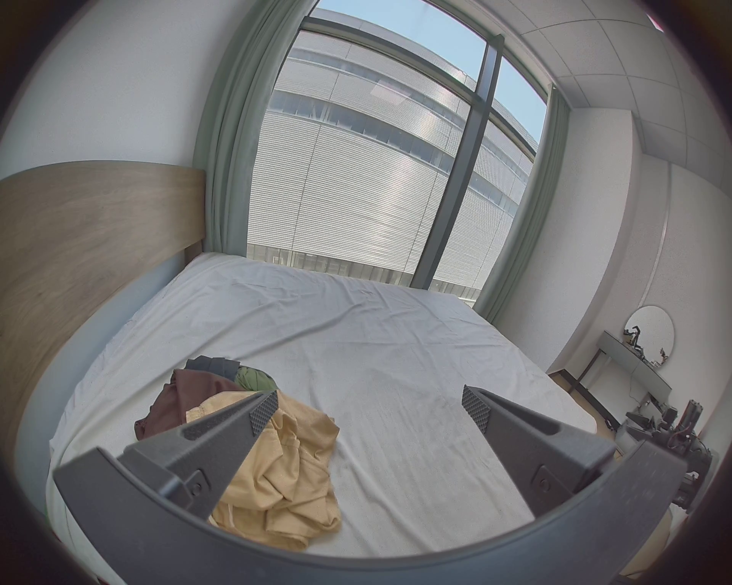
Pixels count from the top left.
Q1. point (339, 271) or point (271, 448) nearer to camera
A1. point (271, 448)

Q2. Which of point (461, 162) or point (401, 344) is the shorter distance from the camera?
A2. point (401, 344)

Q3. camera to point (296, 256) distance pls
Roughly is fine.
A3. 1.3 m

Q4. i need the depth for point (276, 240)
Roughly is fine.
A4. 1.2 m

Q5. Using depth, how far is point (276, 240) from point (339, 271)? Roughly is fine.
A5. 0.5 m

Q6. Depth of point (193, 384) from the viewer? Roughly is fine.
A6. 0.3 m

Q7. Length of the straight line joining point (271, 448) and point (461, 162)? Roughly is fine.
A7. 1.8 m

